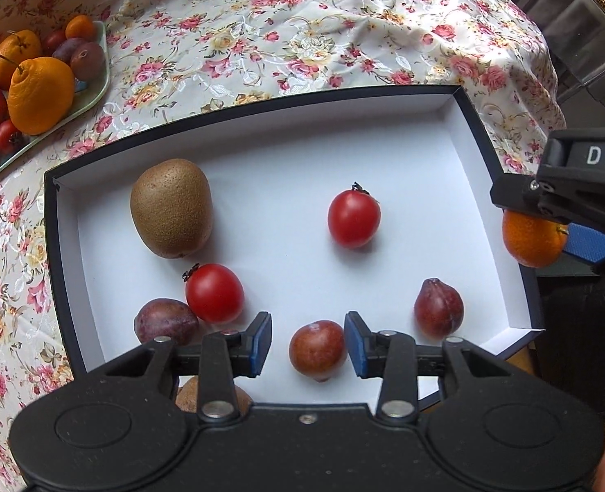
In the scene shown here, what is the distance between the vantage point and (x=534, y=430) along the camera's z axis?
4.2 centimetres

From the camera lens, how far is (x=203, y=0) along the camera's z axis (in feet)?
0.802

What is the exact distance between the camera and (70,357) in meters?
0.134

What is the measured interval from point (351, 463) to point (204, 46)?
0.301 meters

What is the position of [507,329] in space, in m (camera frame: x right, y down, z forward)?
(0.182, 0.074, 0.220)

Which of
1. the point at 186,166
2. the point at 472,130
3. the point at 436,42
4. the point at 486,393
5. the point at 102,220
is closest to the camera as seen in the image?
the point at 486,393

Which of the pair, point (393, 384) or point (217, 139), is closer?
point (393, 384)

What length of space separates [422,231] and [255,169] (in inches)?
5.19

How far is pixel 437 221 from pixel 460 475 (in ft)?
0.691

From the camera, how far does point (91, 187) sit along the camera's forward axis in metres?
0.181

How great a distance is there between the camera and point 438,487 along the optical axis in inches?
1.42

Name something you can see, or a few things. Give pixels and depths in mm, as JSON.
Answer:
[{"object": "white box", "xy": [461, 116], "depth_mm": 218}, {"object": "reddish plum", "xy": [317, 350], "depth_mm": 158}]

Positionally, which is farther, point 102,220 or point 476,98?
point 476,98

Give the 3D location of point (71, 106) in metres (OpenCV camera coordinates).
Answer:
(-0.203, -0.122, 0.189)

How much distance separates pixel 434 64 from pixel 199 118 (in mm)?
241

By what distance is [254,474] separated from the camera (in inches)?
1.66

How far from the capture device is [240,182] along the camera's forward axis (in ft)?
0.671

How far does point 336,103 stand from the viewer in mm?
197
